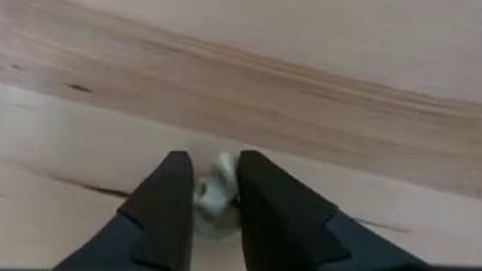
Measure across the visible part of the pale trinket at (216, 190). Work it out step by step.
Actual size ~ 1.8 cm
Edge pixels: (216, 158), (216, 238)
Apparent size = 238 - 158 = 80 px
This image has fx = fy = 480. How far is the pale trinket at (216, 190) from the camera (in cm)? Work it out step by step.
Depth = focal length * actual size / apparent size = 480 * 1.8 / 80 = 10.8 cm
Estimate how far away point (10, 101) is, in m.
0.108
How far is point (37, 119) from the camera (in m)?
0.108
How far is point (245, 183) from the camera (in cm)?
8.9
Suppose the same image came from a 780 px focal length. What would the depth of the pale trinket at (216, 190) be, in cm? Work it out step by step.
Depth = focal length * actual size / apparent size = 780 * 1.8 / 80 = 17.6 cm
